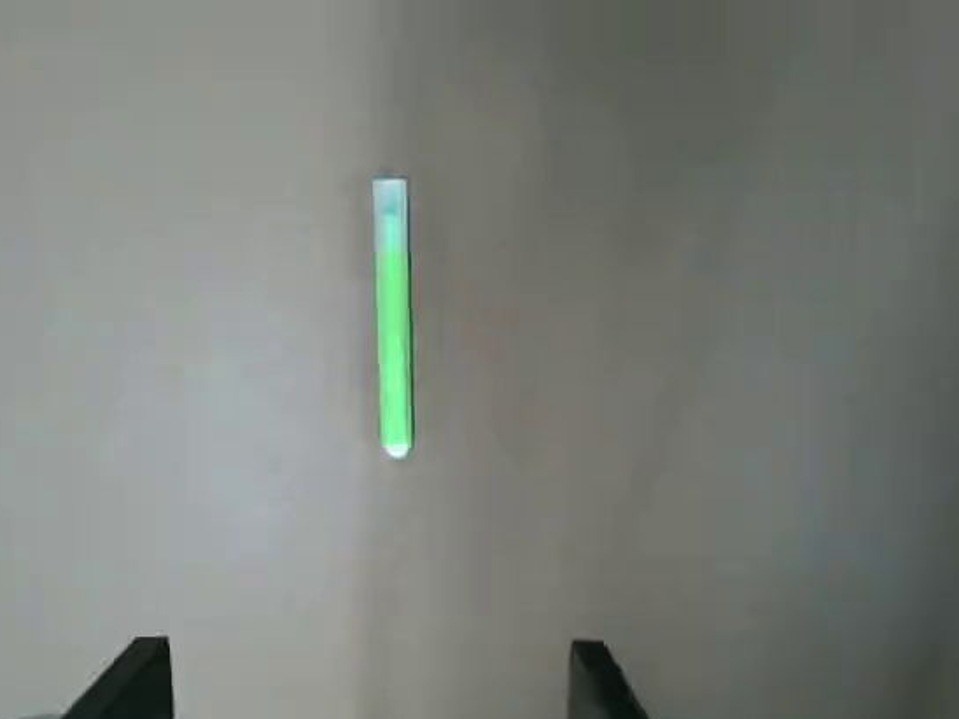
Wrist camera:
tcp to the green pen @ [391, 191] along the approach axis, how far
179 millimeters
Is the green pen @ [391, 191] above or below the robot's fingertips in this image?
above
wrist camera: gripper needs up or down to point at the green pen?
up
